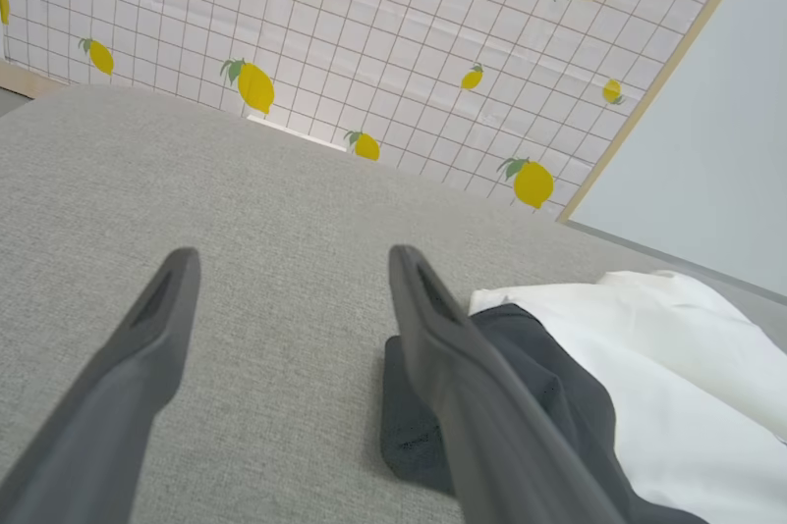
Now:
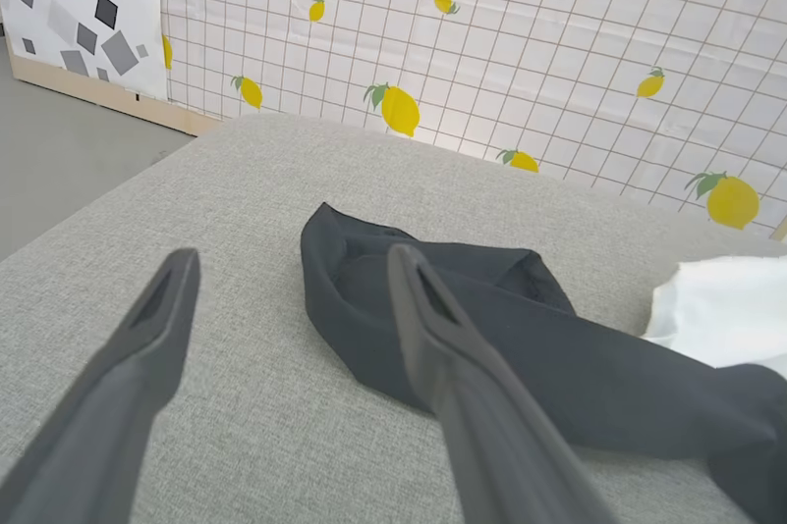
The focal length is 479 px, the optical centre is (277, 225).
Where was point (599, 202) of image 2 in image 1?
[410, 186]
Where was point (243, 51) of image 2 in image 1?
[91, 12]
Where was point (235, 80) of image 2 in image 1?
[83, 43]
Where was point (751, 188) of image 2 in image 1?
[547, 172]
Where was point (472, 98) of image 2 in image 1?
[322, 80]
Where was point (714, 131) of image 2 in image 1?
[521, 121]
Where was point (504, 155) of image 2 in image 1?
[350, 136]
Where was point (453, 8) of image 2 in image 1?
out of view
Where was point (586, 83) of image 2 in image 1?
[419, 73]
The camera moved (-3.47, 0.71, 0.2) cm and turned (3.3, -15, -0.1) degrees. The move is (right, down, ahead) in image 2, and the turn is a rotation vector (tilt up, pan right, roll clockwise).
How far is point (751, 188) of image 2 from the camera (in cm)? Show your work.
Match in image 1: (547, 172)
Lens distortion: too large to triangulate
Estimated depth ≈ 75.4 cm
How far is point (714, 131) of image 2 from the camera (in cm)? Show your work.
Match in image 1: (521, 121)
Lens distortion: too large to triangulate
Estimated depth ≈ 74.0 cm
